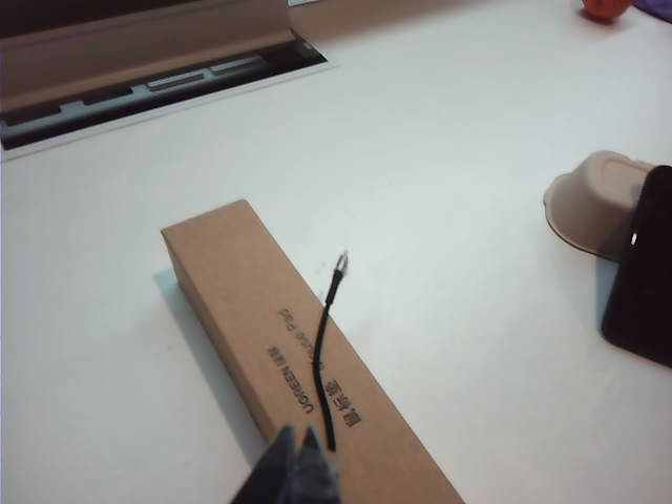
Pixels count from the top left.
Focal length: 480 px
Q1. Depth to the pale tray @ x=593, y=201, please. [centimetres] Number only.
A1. 44.5

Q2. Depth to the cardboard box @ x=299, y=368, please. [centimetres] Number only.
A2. 28.6

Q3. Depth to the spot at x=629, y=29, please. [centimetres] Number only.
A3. 77.4

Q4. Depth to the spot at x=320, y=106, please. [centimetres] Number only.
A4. 56.4

